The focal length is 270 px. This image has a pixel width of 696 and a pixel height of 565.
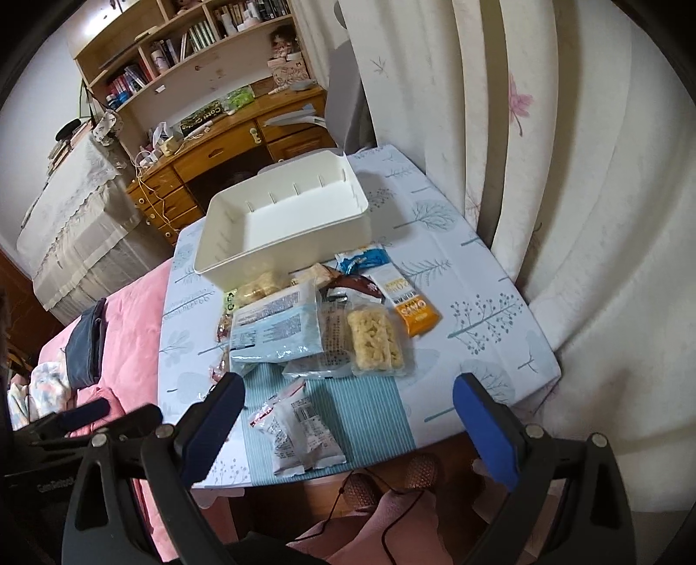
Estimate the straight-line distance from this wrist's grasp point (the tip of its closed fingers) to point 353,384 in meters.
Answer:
0.231

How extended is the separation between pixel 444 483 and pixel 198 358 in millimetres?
804

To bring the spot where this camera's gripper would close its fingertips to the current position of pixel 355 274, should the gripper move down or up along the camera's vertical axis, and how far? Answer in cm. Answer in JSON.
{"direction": "up", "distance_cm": 7.5}

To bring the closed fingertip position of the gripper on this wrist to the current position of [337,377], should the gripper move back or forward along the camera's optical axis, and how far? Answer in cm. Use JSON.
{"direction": "forward", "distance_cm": 20.7}

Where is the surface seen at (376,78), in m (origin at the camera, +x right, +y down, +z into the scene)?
(0.064, -0.519, 0.467)

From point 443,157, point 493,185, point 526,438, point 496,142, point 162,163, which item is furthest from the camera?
point 162,163

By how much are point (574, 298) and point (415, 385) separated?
0.237 m

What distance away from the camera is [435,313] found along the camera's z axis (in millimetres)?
374

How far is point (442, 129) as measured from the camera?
1.172 feet

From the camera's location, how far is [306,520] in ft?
2.384

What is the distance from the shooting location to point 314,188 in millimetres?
582

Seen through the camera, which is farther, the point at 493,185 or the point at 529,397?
the point at 493,185

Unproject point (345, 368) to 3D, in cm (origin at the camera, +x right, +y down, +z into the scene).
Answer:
(-0.5, 8.8, 33.1)

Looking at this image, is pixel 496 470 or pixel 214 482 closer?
pixel 496 470

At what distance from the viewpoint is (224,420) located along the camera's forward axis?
0.093 m

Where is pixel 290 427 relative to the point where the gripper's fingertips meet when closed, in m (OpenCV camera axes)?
(-0.068, 0.111, 0.147)

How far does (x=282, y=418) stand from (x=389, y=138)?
70.1 centimetres

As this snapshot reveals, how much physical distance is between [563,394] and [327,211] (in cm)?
55.3

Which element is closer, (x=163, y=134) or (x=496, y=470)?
(x=496, y=470)

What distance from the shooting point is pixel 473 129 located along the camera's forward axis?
287mm

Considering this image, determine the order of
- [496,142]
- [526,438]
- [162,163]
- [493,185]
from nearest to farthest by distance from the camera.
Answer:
[526,438] → [496,142] → [493,185] → [162,163]

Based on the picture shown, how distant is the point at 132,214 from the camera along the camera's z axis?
1147 millimetres

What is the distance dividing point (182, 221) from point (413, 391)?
5.105ft

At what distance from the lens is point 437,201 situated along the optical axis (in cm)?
49.0

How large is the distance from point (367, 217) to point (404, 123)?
34.8cm

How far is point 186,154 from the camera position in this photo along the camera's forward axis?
1004mm

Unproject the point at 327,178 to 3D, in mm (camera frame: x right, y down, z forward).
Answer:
(-50, -277, 568)
